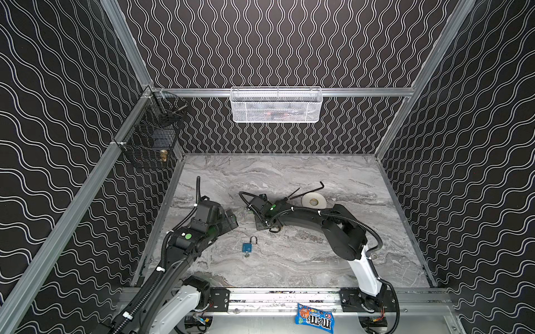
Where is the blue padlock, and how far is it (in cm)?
(247, 247), 87.1 cm
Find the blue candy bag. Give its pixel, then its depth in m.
(304, 313), 0.720 m
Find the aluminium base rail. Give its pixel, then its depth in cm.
(247, 301), 76.9 cm
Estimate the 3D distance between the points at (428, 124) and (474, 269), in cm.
55.9
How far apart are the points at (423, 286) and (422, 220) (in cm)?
26.8
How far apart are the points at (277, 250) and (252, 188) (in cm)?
33.7
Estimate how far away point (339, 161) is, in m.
1.202
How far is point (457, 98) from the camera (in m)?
0.731
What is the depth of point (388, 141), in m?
1.151
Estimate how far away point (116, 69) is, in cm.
75.1
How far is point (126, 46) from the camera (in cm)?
78.5
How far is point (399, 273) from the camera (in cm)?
81.6
